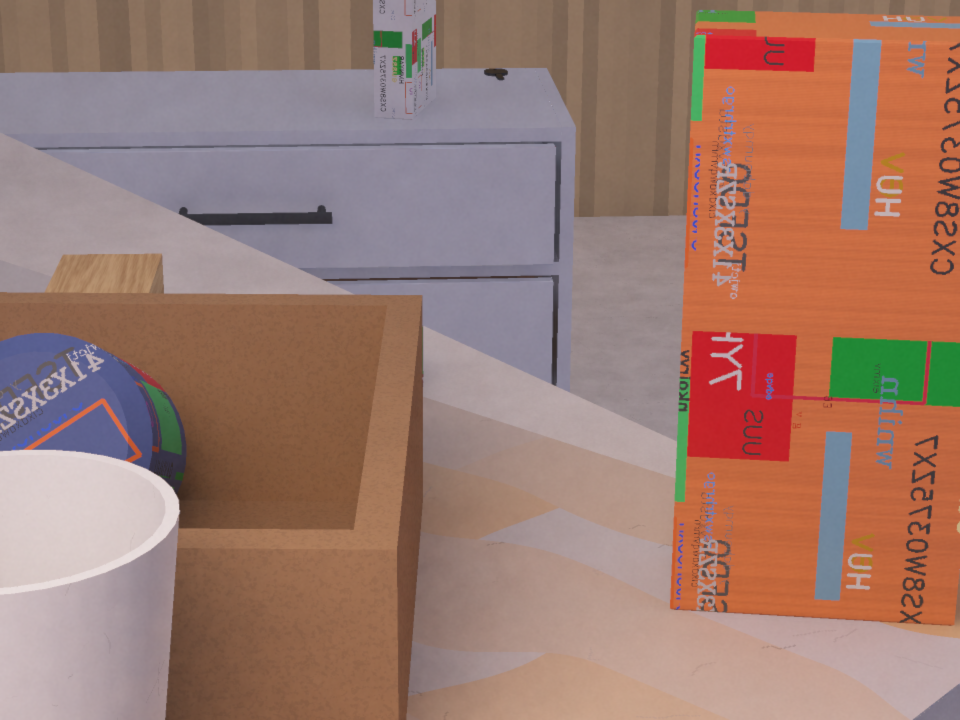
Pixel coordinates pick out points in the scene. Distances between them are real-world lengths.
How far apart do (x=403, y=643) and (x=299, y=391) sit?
0.162 metres

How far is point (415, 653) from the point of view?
603mm

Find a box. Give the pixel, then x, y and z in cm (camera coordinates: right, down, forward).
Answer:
[821, 320], at (10.0, -1.2, 59.2)

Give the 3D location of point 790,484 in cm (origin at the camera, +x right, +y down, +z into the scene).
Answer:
(9.4, 3.8, 61.1)

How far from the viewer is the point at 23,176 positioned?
111.8cm

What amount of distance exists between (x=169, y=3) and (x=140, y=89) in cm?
186.4

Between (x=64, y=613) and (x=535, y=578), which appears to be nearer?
(x=64, y=613)

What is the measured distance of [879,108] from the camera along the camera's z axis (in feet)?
1.867

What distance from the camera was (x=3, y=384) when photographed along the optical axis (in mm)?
574

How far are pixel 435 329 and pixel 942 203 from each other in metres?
1.382

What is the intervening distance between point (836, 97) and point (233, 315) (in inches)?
8.69

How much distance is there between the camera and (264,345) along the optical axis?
68.0 centimetres

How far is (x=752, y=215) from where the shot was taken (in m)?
0.584

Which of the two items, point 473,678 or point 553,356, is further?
point 553,356

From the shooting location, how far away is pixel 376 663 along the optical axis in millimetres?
509

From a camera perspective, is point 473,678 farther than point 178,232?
No

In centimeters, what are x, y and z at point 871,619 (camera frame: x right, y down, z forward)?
(12.1, 8.0, 62.3)

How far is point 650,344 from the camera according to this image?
3.338m
